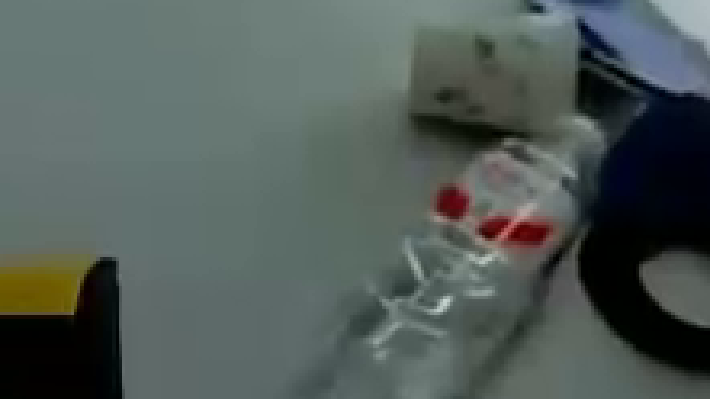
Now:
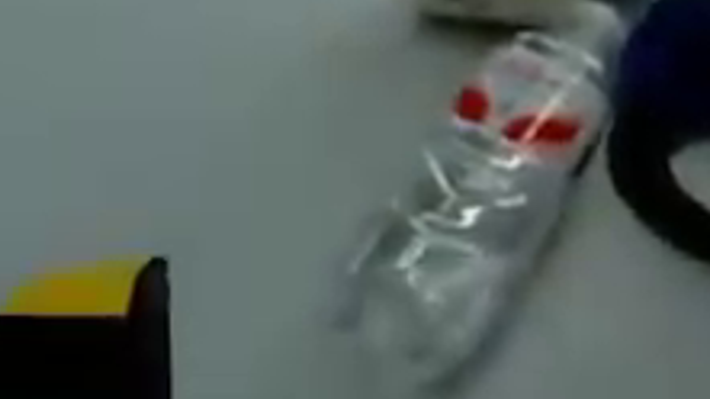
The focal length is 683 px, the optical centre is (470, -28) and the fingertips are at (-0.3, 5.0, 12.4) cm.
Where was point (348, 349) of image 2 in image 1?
out of view
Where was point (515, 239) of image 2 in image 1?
[483, 329]
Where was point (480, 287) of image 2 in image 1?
[446, 370]
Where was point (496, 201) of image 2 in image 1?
[467, 291]
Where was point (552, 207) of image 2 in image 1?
[520, 303]
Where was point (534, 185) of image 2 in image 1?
[504, 281]
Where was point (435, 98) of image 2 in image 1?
[418, 192]
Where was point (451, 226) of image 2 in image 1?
[422, 312]
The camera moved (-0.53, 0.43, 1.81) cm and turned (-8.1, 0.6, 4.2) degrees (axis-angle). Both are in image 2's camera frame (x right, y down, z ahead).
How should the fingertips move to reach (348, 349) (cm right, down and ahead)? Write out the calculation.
Match in image 1: out of view, so can't triangulate
Estimated depth ≈ 20.0 cm
Right of the camera ≈ -4.1 cm
Down from the camera ≈ 12.5 cm
From the fingertips = (right, down, depth) - fingertips = (-4.1, 12.5, 20.0) - (-0.3, 5.0, 12.4) = (-3.8, 7.5, 7.6) cm
Between the fingers? no
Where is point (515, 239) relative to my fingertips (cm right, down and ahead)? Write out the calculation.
Match in image 1: (483, 329)
Lens distortion: too large to triangulate
Estimated depth ≈ 20.5 cm
Right of the camera ≈ 1.4 cm
Down from the camera ≈ 8.5 cm
From the fingertips = (right, down, depth) - fingertips = (1.4, 8.5, 20.5) - (-0.3, 5.0, 12.4) = (1.7, 3.5, 8.1) cm
Between the fingers? no
